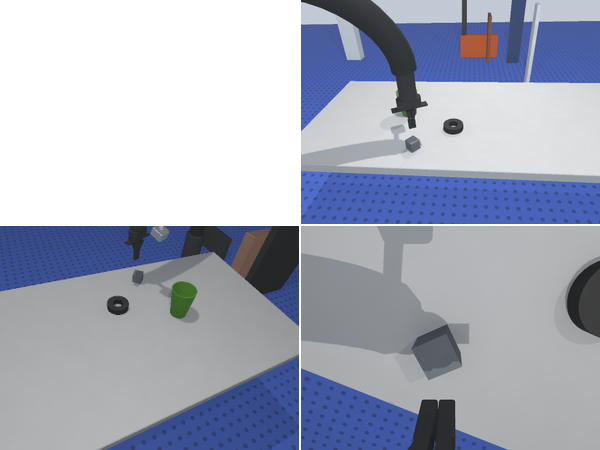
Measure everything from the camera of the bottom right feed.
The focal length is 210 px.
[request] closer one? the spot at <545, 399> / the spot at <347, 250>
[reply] the spot at <347, 250>
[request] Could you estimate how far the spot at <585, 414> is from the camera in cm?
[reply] ~23 cm
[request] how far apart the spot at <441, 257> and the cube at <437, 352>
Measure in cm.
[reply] ~8 cm
